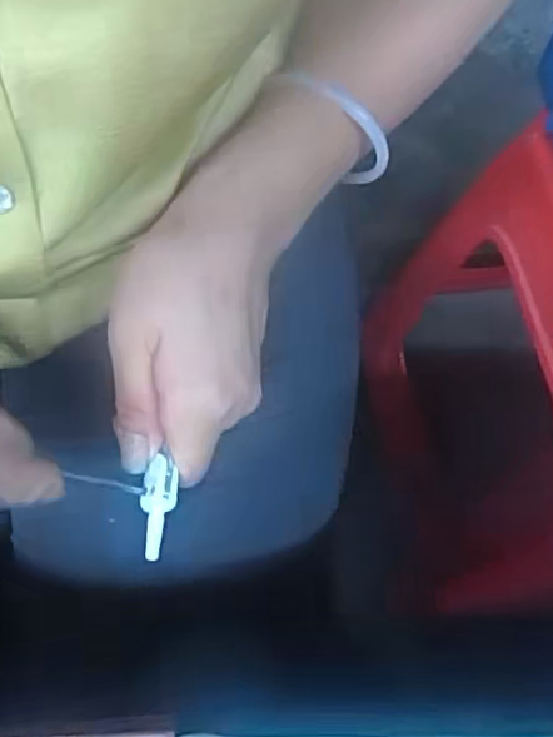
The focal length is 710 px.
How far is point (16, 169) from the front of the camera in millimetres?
241

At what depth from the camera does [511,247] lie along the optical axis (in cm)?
51.8

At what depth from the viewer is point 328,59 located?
0.319m

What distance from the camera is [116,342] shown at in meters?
0.280

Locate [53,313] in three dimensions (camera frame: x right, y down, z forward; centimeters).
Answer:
(-10.1, -2.4, 30.9)

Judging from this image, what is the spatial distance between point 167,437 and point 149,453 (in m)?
0.014

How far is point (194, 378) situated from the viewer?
276mm

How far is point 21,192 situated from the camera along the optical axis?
246mm

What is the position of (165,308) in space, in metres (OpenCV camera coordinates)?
(-0.044, -0.023, 0.274)

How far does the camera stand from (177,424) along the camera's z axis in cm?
28.0

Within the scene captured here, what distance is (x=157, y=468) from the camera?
11.56 inches

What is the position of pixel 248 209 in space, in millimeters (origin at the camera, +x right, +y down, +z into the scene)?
(-13, -63, 286)

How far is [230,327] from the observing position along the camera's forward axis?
28.4 centimetres

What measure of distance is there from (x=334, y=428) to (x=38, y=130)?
7.75 inches
